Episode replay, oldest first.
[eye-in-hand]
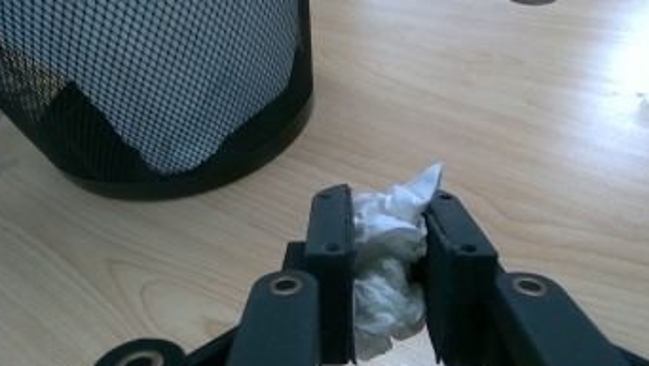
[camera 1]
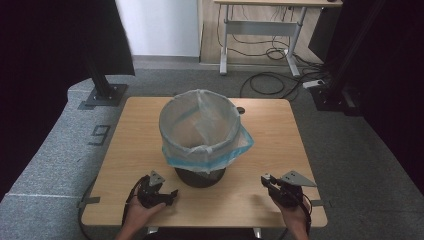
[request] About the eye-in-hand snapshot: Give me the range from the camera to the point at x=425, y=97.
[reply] around 29.5 cm
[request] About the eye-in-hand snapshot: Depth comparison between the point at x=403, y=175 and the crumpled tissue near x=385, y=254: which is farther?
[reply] the point at x=403, y=175
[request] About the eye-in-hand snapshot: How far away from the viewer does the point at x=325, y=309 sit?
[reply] around 7.8 cm
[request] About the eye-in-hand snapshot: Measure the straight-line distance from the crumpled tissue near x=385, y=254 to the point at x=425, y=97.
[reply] around 22.5 cm
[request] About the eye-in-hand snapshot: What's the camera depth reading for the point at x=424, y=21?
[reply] around 38.1 cm
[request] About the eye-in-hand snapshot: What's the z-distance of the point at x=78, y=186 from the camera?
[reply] around 26.4 cm
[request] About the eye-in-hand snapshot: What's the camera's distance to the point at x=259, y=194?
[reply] around 24.5 cm
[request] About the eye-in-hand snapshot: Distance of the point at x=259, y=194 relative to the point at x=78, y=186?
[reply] around 11.6 cm
